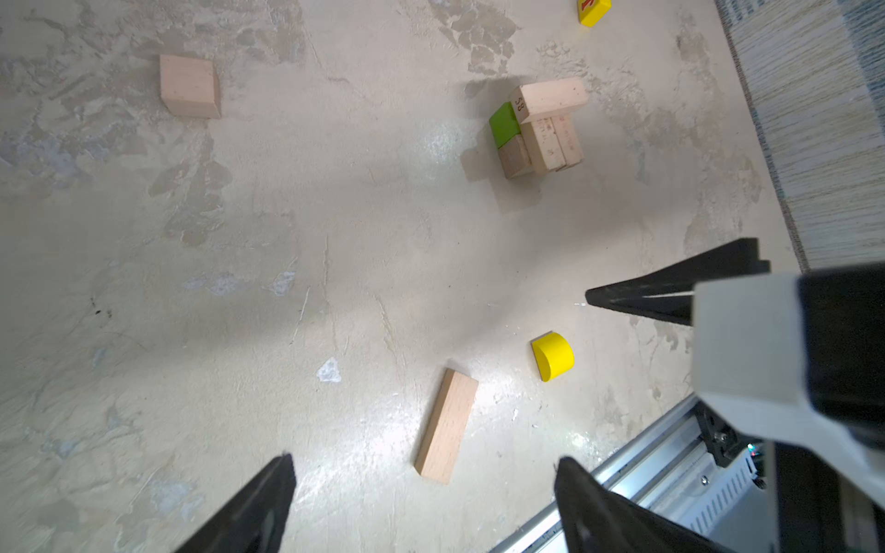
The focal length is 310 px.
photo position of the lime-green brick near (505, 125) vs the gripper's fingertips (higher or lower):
Higher.
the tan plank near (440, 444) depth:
24 centimeters.
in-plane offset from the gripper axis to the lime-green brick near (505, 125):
Right by 8 centimeters, then up by 7 centimeters.
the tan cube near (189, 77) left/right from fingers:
Left by 15 centimeters.
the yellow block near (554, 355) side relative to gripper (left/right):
Right.
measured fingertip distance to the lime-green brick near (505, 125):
28 centimeters.
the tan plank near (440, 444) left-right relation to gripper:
Right.
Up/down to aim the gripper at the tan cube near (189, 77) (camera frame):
Up.
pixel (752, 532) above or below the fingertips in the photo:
Below.
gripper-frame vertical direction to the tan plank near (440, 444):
Down.
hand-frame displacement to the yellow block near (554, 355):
Right by 12 centimeters, then down by 11 centimeters, then forward by 16 centimeters.
